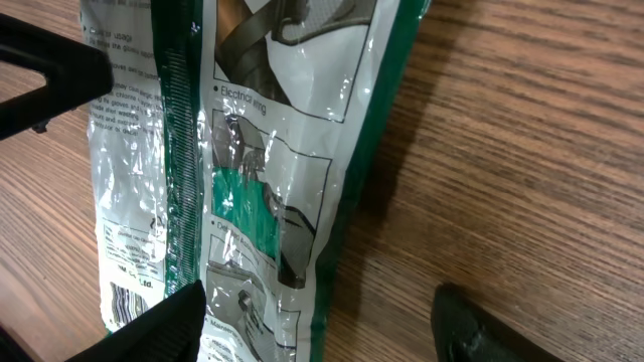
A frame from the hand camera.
Operator question: how far should I jog the arm left/right and up/down to center on the barcode near x=128, y=305? -> left: 9.6 cm, down: 5.4 cm
Move the end effector until it points at the package near x=237, y=120 — how far in each direction, sideways and vertical? -> left: 2.3 cm, up: 4.8 cm
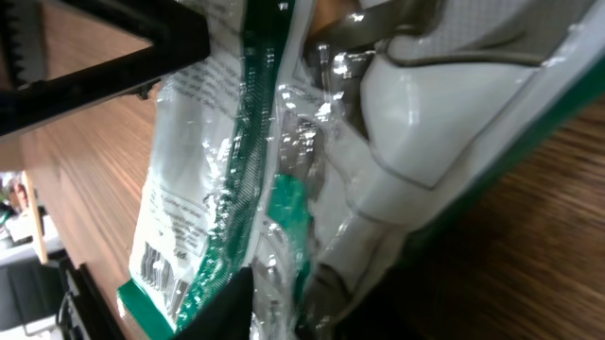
Operator question: how far should I jog the arm left/right and up/down to center on the package near x=360, y=107? -> right: 1.4 cm, up: 5.5 cm
Move the end effector until it points at the barcode near x=171, y=286 — how far in each direction, sideways and vertical? -> left: 6.2 cm, down: 4.2 cm
